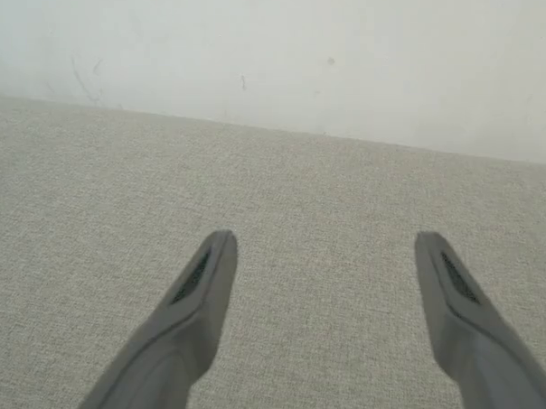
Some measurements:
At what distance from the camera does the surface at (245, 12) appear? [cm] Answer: Maybe 55.7 cm.
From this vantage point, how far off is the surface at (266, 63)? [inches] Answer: It's about 23.3 in away.
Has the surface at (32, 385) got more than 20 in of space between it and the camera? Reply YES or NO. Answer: NO
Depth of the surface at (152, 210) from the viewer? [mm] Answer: It's roughly 365 mm from the lens.
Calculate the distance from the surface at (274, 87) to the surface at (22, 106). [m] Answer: About 0.299 m.
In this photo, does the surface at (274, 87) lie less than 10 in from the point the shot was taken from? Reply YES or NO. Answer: NO
